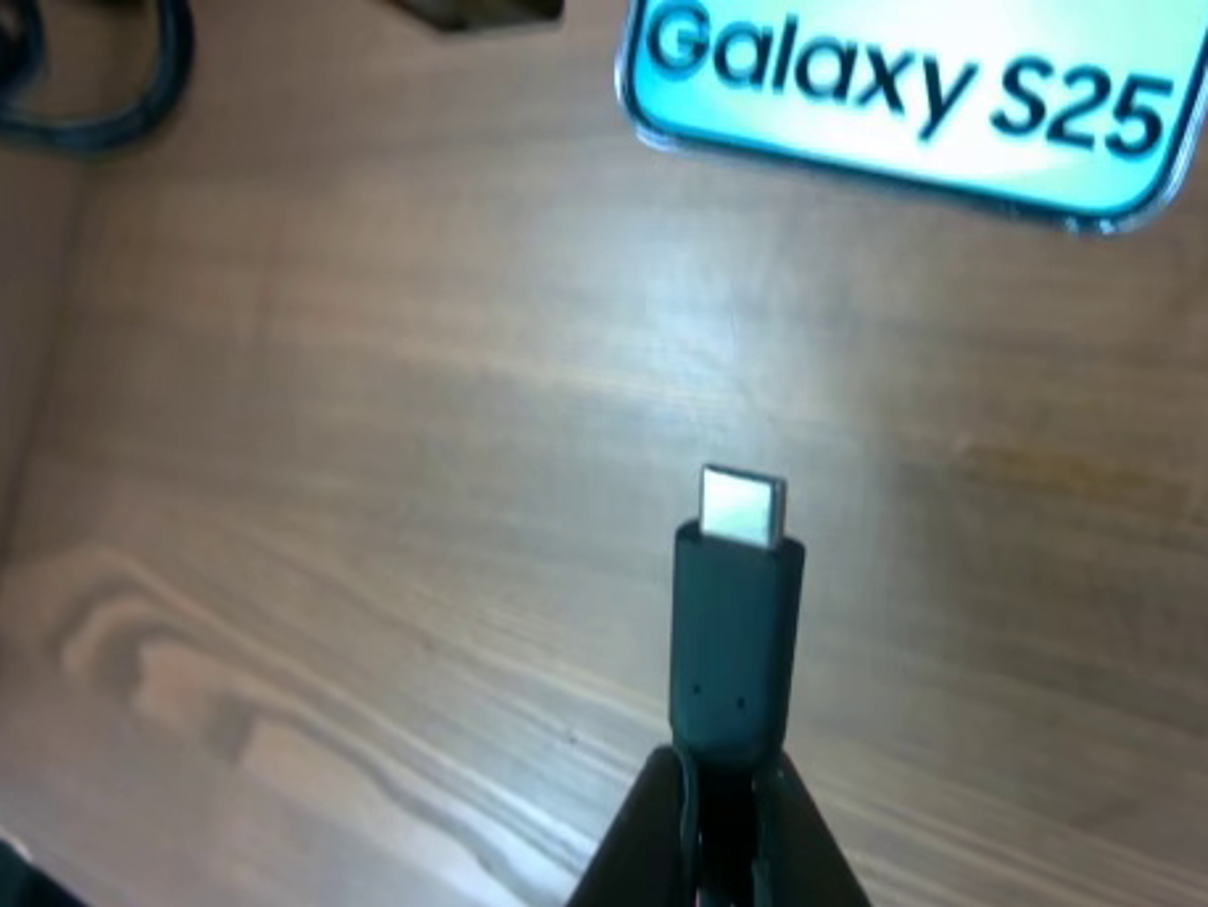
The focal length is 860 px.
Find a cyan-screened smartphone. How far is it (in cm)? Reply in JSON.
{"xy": [1022, 104], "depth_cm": 10.0}
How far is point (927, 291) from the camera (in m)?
0.371
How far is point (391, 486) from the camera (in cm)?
49.9
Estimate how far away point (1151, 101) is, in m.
0.097
